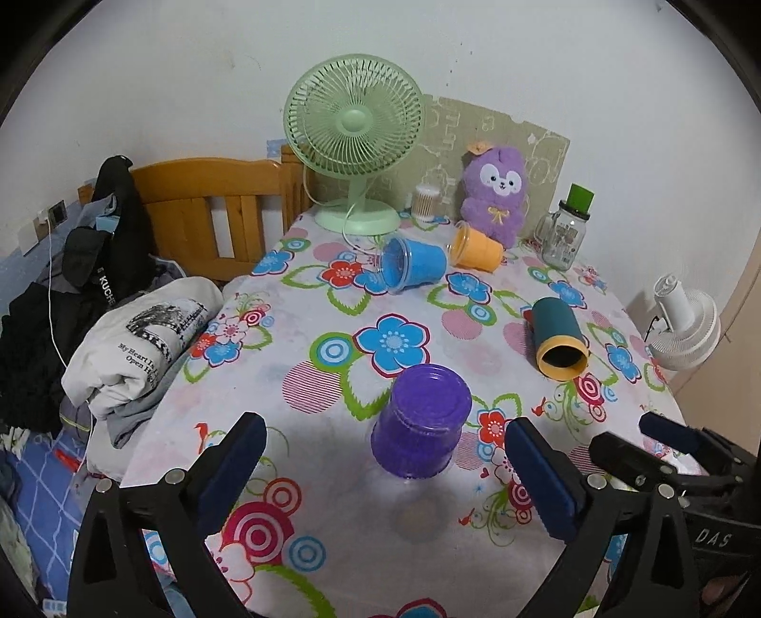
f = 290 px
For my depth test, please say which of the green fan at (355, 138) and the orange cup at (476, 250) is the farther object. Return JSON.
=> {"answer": "orange cup"}
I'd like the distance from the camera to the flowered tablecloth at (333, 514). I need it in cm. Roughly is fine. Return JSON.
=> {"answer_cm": 19}
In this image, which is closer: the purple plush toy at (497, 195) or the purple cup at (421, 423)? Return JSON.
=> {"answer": "purple cup"}
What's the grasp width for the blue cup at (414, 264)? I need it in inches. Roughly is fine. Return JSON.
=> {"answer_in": 4}
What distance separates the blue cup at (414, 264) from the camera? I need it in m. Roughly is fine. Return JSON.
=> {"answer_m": 0.36}
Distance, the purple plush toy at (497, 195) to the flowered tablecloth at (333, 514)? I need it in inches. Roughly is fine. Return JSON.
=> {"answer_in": 23}
